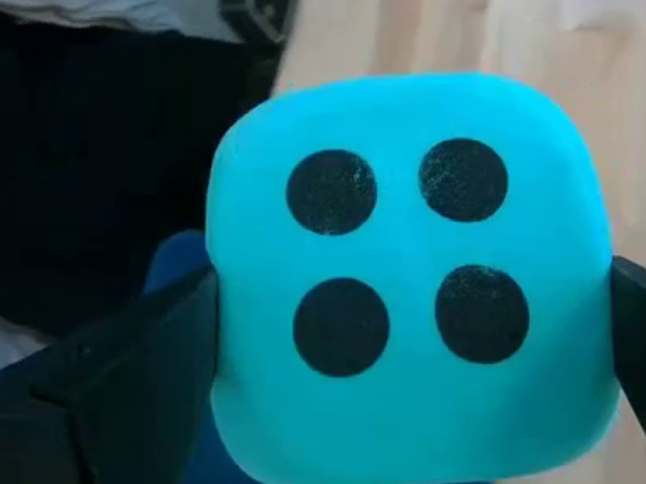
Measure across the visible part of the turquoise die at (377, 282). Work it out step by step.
Physical span ≈ 7.1 cm
Opposite edges: (220, 290), (610, 271)
Span in the image = √((610 − 220)² + (290 − 271)²) = 390 px
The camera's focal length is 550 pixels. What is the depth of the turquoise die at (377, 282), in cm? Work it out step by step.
Distance = focal length × physical span ÷ span in the image = 550 × 7.1 ÷ 390 = 10.0 cm
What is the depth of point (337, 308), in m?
0.099
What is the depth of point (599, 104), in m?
0.322
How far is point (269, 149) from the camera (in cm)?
10.5
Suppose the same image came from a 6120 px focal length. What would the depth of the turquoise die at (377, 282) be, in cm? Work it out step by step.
Distance = focal length × physical span ÷ span in the image = 6120 × 7.1 ÷ 390 = 111.4 cm
